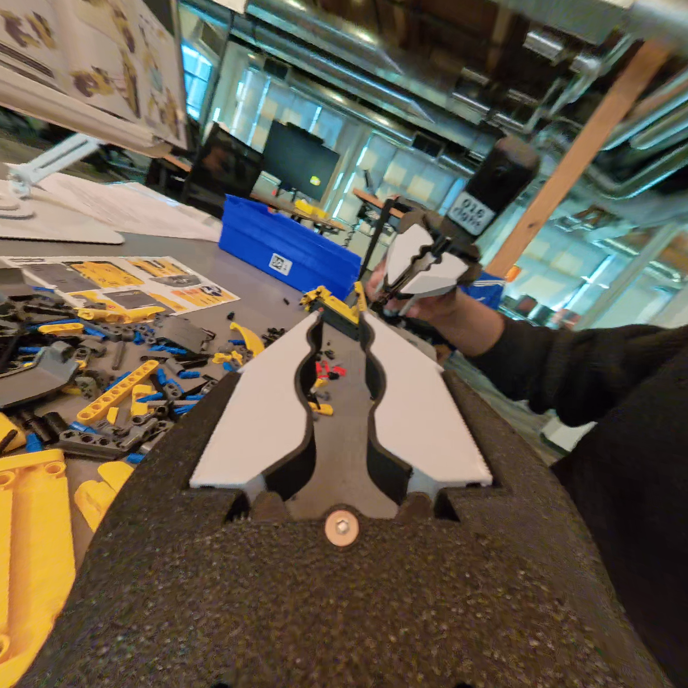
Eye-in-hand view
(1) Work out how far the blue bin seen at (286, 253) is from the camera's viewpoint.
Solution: roughly 57.3 centimeters
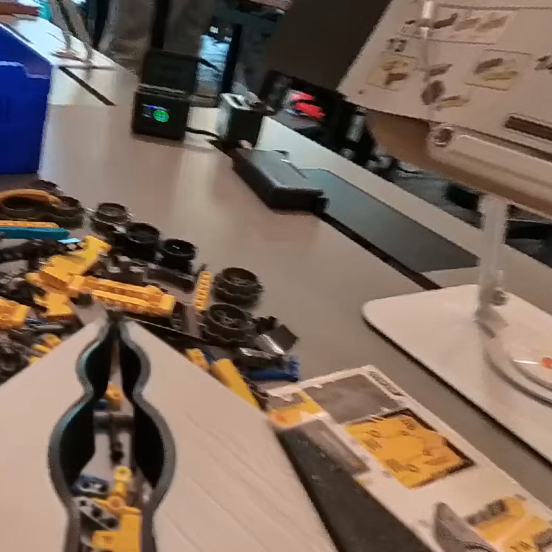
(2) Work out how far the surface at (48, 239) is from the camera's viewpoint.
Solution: roughly 42.8 centimeters
